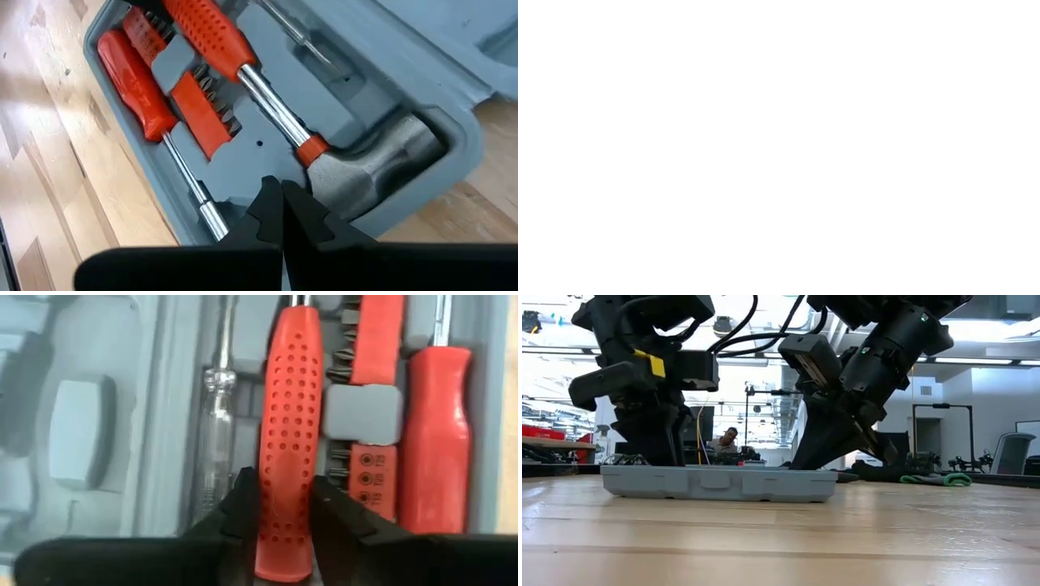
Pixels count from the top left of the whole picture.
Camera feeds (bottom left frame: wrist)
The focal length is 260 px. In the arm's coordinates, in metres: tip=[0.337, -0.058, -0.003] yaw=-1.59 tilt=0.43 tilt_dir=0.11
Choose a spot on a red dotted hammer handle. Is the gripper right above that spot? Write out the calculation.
Red dotted hammer handle: pixel (289, 449)
Going straight down, the gripper lands at: (285, 488)
Error right in the image ≈ 0.002 m
Error up in the image ≈ 0.017 m
Image right, in the arm's axes = (cos(yaw), sin(yaw)) = (cos(-1.59), sin(-1.59)) = (-0.019, -1.000)
Image up, in the arm's axes = (-sin(yaw), cos(yaw)) = (1.000, -0.019)
Move = error right × image right + error up × image up = 0.002 × (-0.019, -1.000) + 0.017 × (1.000, -0.019) = (0.017, -0.002) m
Target = tip + move = (0.337, -0.058) + (0.017, -0.002) = (0.354, -0.060) m
Length of the move = √(0.017² + (-0.002)²) = 0.017 m
Lined up (within 0.02 m)? 0.017 < 0.02, so yes
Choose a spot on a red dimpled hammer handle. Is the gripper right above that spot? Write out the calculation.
Red dimpled hammer handle: pixel (287, 432)
Going straight down, the gripper lands at: (285, 488)
Error right in the image ≈ 0.001 m
Error up in the image ≈ 0.023 m
Image right, in the arm's axes = (cos(yaw), sin(yaw)) = (cos(-1.59), sin(-1.59)) = (-0.019, -1.000)
Image up, in the arm's axes = (-sin(yaw), cos(yaw)) = (1.000, -0.019)
Move = error right × image right + error up × image up = 0.001 × (-0.019, -1.000) + 0.023 × (1.000, -0.019) = (0.023, -0.001) m
Target = tip + move = (0.337, -0.058) + (0.023, -0.001) = (0.360, -0.059) m
Length of the move = √(0.023² + (-0.001)²) = 0.023 m
Lined up (within 0.02 m)? 0.023 ≥ 0.02, so no
